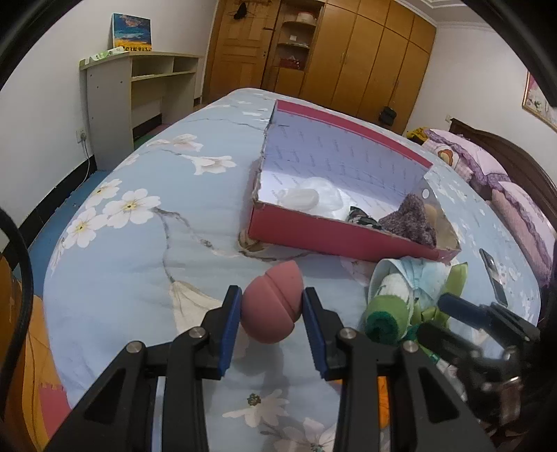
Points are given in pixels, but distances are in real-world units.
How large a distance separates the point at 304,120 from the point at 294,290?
0.777 ft

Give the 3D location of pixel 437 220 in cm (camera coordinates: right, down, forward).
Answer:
(26.5, -2.7, 25.9)

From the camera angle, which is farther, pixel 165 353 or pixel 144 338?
pixel 144 338

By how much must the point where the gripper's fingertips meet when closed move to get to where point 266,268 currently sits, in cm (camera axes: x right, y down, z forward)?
(-0.2, -0.8, 5.1)

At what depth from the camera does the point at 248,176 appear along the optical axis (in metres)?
0.258

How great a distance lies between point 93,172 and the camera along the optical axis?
1.036m

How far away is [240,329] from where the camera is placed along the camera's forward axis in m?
0.142

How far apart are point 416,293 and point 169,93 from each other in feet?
7.681

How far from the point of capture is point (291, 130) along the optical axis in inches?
10.65

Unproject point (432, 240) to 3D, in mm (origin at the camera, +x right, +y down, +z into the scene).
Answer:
(173, 3, 178)

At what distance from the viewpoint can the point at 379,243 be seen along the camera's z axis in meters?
0.187

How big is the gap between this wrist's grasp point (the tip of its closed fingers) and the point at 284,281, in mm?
18

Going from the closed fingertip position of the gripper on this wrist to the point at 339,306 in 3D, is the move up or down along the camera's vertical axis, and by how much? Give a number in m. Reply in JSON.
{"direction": "down", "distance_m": 0.025}

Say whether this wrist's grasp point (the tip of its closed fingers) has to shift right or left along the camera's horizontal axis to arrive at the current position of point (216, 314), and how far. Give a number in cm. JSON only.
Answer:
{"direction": "left", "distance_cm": 2.4}

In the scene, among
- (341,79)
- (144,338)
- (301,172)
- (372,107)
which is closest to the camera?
(144,338)

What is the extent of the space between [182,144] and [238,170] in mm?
125

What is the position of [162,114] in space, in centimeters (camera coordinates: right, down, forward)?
(-110.3, -127.3, 173.7)

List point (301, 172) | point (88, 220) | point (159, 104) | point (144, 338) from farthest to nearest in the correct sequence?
point (159, 104), point (301, 172), point (88, 220), point (144, 338)

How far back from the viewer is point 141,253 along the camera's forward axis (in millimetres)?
160

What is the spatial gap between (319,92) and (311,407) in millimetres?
2983

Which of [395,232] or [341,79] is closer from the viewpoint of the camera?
[395,232]

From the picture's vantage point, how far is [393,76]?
188.7cm

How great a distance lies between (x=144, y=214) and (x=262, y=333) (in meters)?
0.162

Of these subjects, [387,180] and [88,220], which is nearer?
[88,220]

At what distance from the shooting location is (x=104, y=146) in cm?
95.2

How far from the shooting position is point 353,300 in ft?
0.586

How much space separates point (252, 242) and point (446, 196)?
0.687 meters
